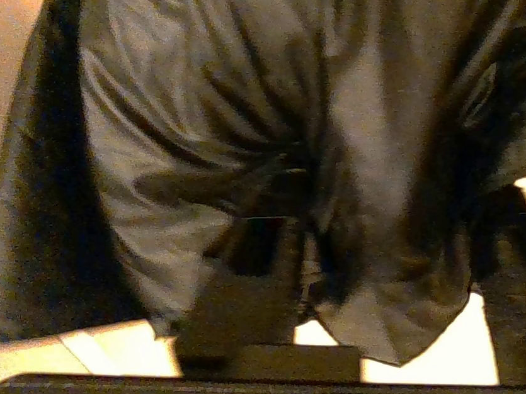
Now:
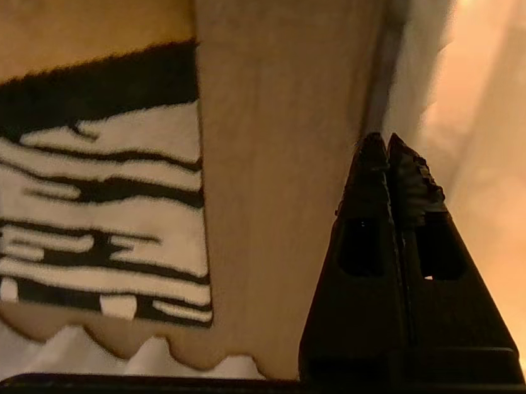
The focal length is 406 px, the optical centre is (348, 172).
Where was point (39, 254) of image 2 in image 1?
out of view
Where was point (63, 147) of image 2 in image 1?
out of view
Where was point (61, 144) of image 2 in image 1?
out of view
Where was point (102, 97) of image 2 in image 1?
out of view
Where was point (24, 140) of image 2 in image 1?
out of view
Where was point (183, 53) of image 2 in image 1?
out of view
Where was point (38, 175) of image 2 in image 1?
out of view
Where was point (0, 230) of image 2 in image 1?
out of view
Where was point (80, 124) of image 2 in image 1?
out of view
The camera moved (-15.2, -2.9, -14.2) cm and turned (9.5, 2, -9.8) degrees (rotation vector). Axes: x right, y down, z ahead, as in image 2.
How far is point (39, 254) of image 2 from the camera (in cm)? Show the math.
Same point in image 1: out of view, so can't triangulate
Depth by eye: about 72.6 cm
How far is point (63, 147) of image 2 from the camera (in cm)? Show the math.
Same point in image 1: out of view, so can't triangulate
Depth by eye: about 61.8 cm
